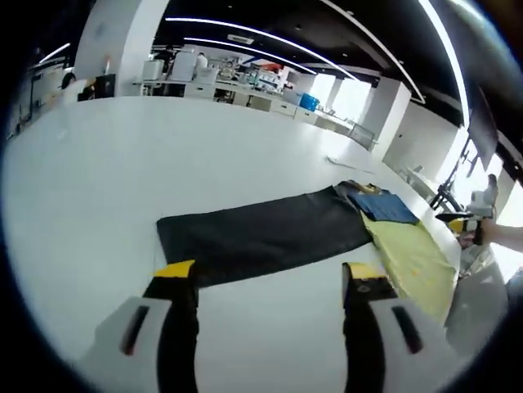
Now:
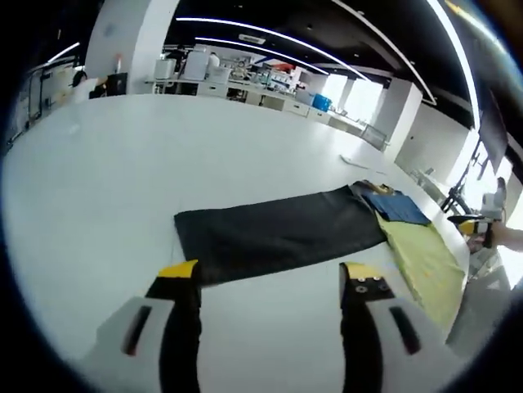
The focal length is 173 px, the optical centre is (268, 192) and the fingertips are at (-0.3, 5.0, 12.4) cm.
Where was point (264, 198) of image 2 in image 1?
[247, 201]
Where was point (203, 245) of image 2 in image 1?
[185, 250]
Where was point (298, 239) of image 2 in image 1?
[280, 242]
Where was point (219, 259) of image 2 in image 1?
[202, 264]
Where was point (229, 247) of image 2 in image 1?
[210, 252]
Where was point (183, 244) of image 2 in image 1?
[165, 250]
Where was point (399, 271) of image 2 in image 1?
[385, 270]
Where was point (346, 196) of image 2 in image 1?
[331, 197]
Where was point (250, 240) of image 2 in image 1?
[232, 244]
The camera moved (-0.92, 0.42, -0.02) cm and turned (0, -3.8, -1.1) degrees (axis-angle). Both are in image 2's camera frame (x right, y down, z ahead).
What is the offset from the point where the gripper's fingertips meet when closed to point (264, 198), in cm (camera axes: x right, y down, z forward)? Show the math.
Match in image 1: (247, 201)
Lens distortion: small
With the camera's turn undone = (247, 201) rotated by (0, 3.8, 1.1) degrees = (258, 201)
Parallax in x = 258 - 264 = -6 px, too small to triangulate
Depth by eye: about 25.7 cm
Right of the camera = (x - centre x) * depth / focal length = (264 - 268) * 25.7 / 173 = -0.6 cm
Down from the camera = (y - centre y) * depth / focal length = (198 - 192) * 25.7 / 173 = 0.9 cm
From the fingertips = (right, down, depth) - fingertips = (-0.6, 0.9, 25.7) - (-0.3, 5.0, 12.4) = (-0.3, -4.1, 13.3) cm
If I closed now, would that point be between the fingertips? no
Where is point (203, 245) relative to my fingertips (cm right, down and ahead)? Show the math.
Match in image 1: (185, 250)
Lens distortion: too large to triangulate
Depth by eye: about 16.4 cm
Right of the camera: about -6.7 cm
Down from the camera: about 5.5 cm
From the fingertips = (right, down, depth) - fingertips = (-6.7, 5.5, 16.4) - (-0.3, 5.0, 12.4) = (-6.4, 0.5, 4.0) cm
If I closed now, would that point be between the fingertips? no
